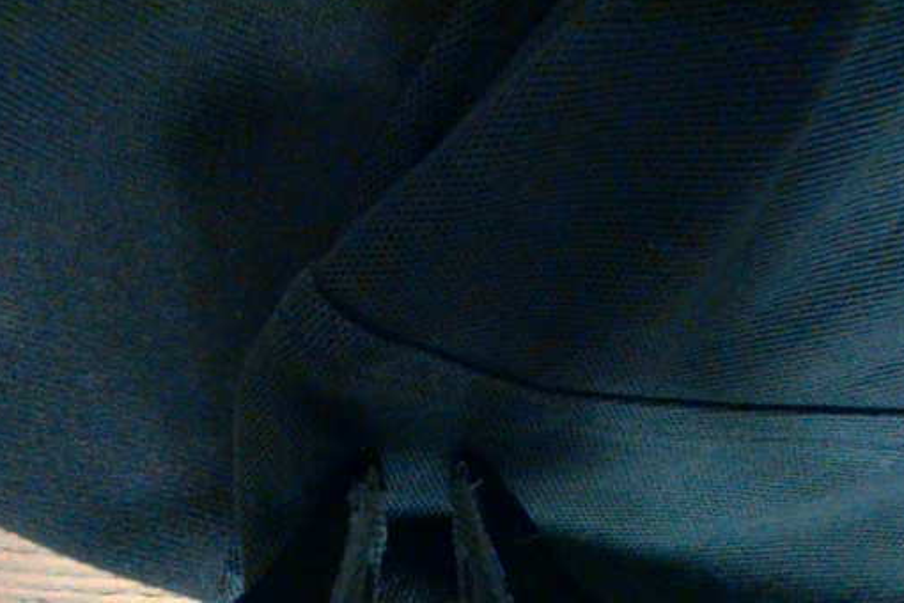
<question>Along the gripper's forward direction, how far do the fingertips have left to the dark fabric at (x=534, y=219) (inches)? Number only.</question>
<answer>0.5</answer>
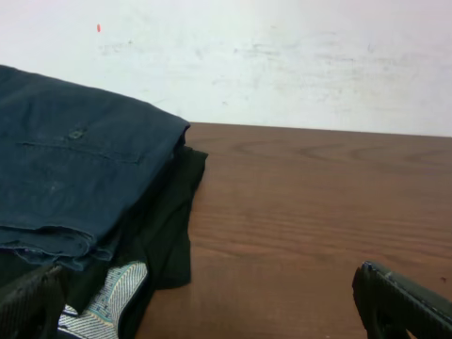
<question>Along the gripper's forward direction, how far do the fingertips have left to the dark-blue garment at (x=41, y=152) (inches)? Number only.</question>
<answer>7.1</answer>
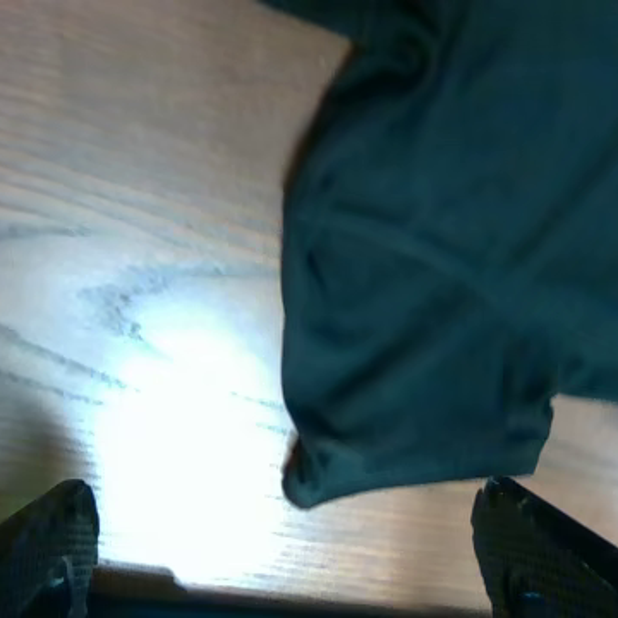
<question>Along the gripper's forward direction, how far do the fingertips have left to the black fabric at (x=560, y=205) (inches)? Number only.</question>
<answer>8.5</answer>
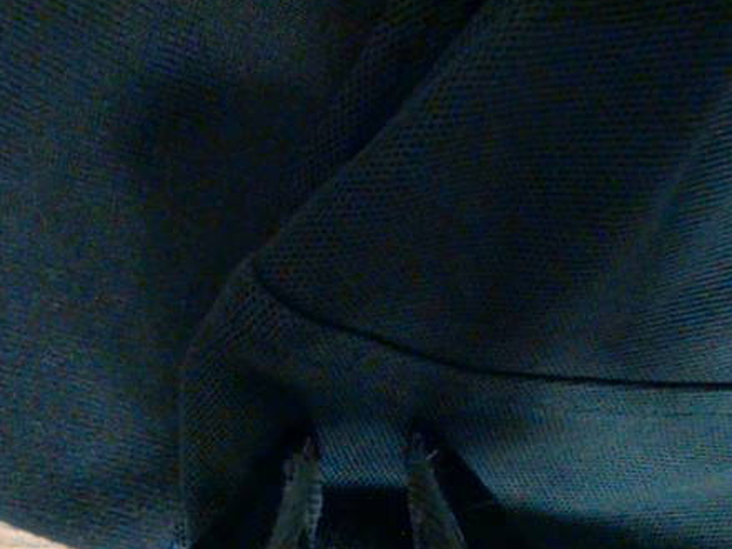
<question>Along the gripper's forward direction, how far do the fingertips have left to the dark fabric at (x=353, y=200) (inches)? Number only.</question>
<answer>0.4</answer>
